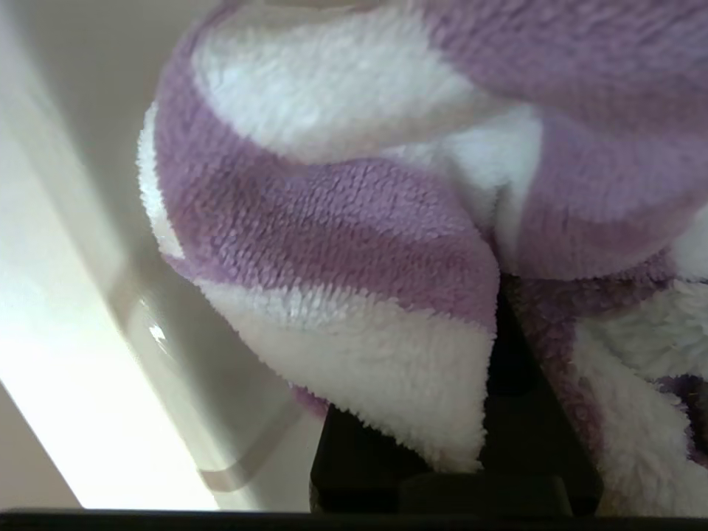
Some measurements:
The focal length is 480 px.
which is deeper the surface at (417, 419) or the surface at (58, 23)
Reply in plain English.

The farther one is the surface at (58, 23).

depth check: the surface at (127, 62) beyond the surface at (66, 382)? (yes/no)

no

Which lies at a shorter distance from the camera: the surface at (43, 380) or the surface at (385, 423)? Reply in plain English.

It's the surface at (385, 423).

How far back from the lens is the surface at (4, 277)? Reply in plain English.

It's 0.219 m away.

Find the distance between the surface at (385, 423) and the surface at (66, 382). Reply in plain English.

0.211 m or so.

